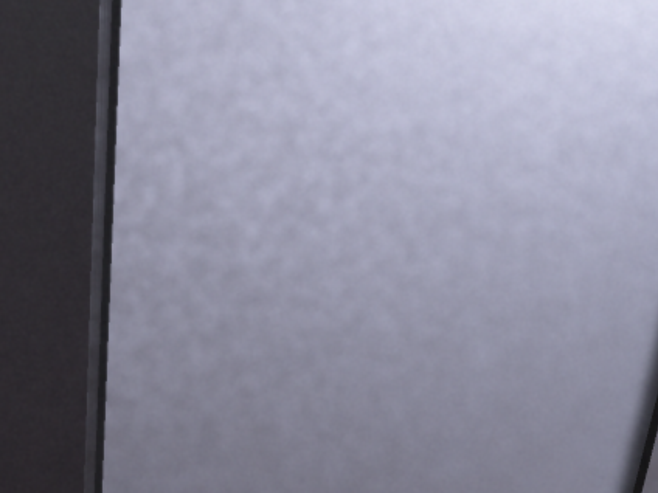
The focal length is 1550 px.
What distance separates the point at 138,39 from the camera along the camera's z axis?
0.372 metres

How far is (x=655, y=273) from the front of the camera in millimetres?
593

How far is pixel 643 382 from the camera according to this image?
62.4 cm

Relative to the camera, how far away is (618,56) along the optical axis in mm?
513

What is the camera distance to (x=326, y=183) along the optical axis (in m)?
0.441

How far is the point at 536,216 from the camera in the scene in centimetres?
52.0

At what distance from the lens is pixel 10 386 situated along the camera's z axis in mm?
450

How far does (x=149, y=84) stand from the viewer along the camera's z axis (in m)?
0.380

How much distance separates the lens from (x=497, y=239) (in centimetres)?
51.1
